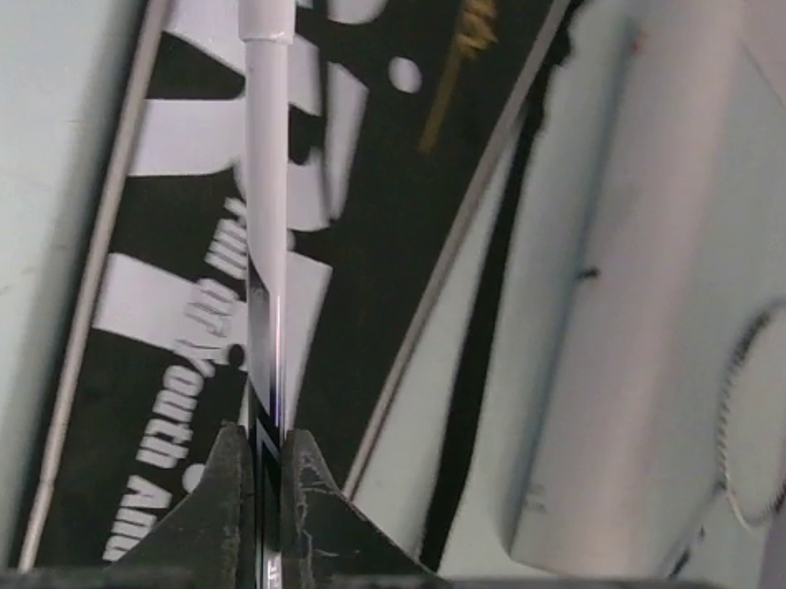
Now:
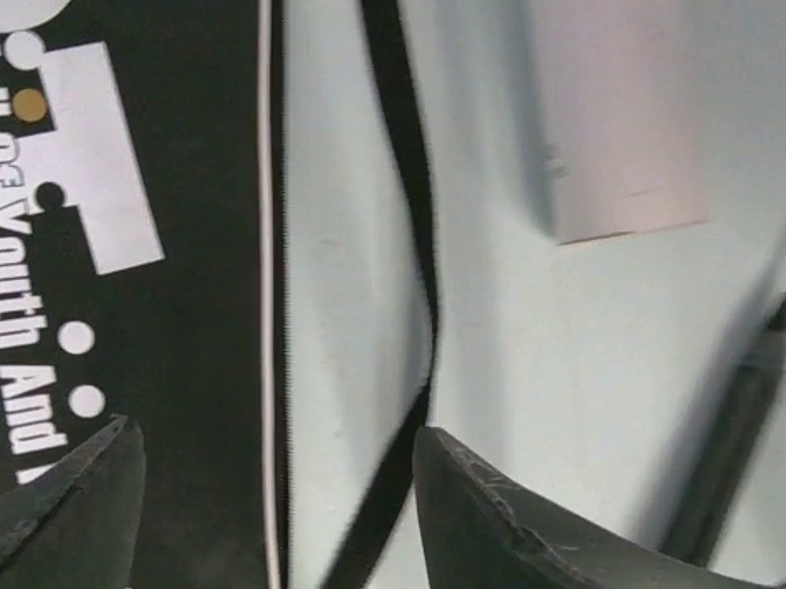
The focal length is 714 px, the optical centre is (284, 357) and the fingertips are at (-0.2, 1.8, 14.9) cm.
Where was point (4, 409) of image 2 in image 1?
[117, 513]
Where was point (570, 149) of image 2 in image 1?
[554, 497]
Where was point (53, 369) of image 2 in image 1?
[170, 497]
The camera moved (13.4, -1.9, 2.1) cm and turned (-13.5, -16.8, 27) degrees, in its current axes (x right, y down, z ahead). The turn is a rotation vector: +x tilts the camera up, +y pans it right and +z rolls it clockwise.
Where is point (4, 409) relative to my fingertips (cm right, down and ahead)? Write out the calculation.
In image 1: (117, 513)
Lens distortion: small
With the camera's turn undone = (117, 513) rotated by (13.5, 16.8, -27) degrees = (371, 354)
Disparity in x = 371 - 4 = 367 px
Pixels from centre = 371 - 284 = 87 px
Depth = (focal length * move right - pixels from centre * move ahead) / disparity = (714 * 13.4 - 87 * 2.1) / 367 = (9567.6 - 182.7) / 367 = 9384.9 / 367 = 25.6 cm
Right of the camera = (x - centre x) * depth / focal length = (4 - 284) * 25.6 / 714 = -10.0 cm
Down from the camera = (y - centre y) * depth / focal length = (409 - 357) * 25.6 / 714 = 1.9 cm
Offset = (right, down, depth) - fingertips = (-10.0, 1.9, 25.6) - (-0.2, 1.8, 14.9) = (-9.8, 0.1, 10.7) cm
Is that point where the fingertips would close? no
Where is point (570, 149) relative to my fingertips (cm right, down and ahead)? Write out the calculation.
In image 1: (554, 497)
Lens distortion: small
With the camera's turn undone = (554, 497) rotated by (13.5, 16.8, -27) degrees = (827, 123)
Disparity in x = 827 - 570 = 257 px
Pixels from centre = 827 - 284 = 543 px
Depth = (focal length * move right - pixels from centre * move ahead) / disparity = (714 * 13.4 - 543 * 2.1) / 257 = (9567.6 - 1140.3) / 257 = 8427.3 / 257 = 32.8 cm
Right of the camera = (x - centre x) * depth / focal length = (570 - 284) * 32.8 / 714 = 13.1 cm
Down from the camera = (y - centre y) * depth / focal length = (149 - 357) * 32.8 / 714 = -9.6 cm
Offset = (right, down, depth) - fingertips = (13.1, -9.6, 32.8) - (-0.2, 1.8, 14.9) = (13.3, -11.4, 17.9) cm
Is that point where the fingertips would close? no
